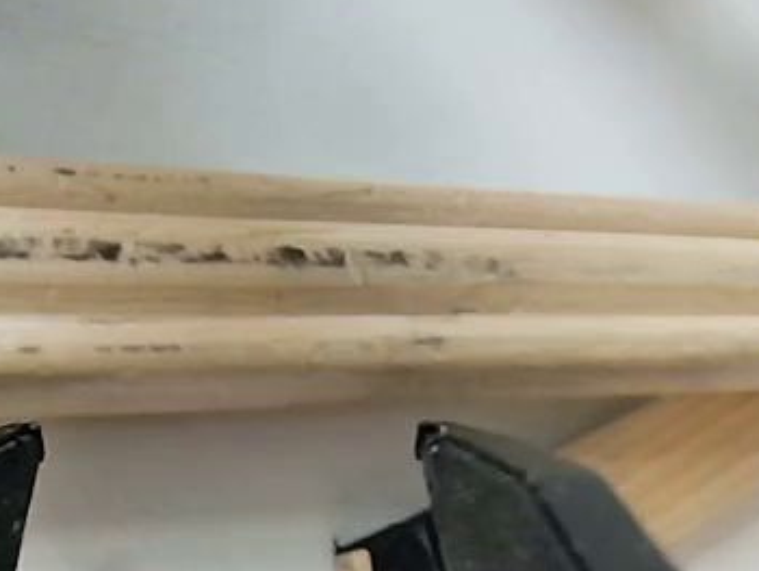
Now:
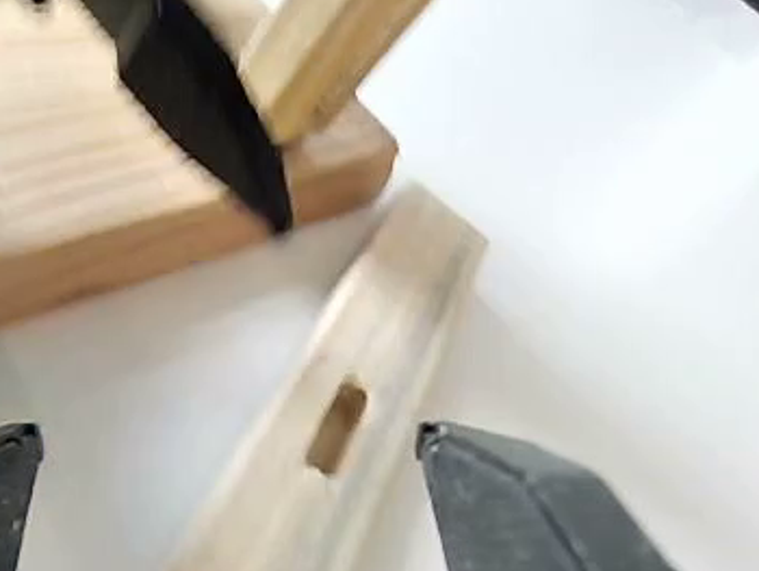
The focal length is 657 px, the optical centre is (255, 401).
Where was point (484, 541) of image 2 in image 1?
on the gripper
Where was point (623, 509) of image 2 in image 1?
on the gripper
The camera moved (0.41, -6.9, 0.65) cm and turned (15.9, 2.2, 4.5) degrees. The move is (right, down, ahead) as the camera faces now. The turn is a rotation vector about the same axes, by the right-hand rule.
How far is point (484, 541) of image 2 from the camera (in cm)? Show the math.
In image 1: it moves with the camera, so can't triangulate
Estimated depth ≈ 8.1 cm
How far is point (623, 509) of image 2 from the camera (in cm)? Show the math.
In image 1: it moves with the camera, so can't triangulate
Estimated depth ≈ 6.7 cm
